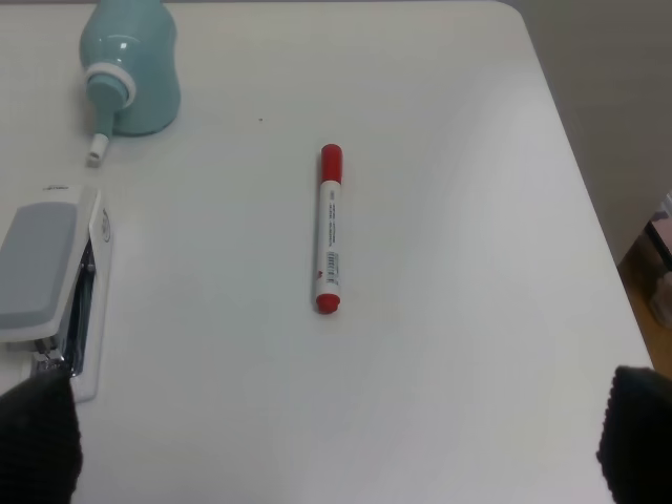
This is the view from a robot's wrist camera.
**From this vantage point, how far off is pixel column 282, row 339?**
~39.0 cm

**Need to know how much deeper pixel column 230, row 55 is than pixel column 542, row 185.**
~11.0 cm

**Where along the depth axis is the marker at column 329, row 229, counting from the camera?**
~42.8 cm

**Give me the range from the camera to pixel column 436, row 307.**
~40.1 cm

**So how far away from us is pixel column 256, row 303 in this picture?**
~40.6 cm

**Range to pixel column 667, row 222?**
~139.0 cm

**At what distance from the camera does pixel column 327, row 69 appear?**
~55.2 cm

